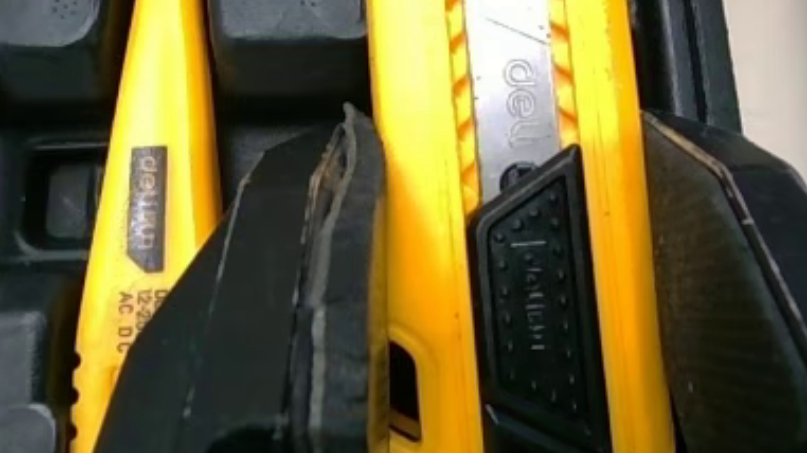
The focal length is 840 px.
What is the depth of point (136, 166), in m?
0.105
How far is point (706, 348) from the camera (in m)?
0.077
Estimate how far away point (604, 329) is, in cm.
8.9
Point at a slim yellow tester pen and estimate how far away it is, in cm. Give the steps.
Location: (142, 212)
Opposite edges: (105, 162), (218, 182)
Apparent span = √((218 − 105)² + (182 − 162)²) = 115 px
Real span ≈ 1.4 cm
Depth = focal length × real span / apparent span = 840 × 1.4 / 115 = 10.2 cm
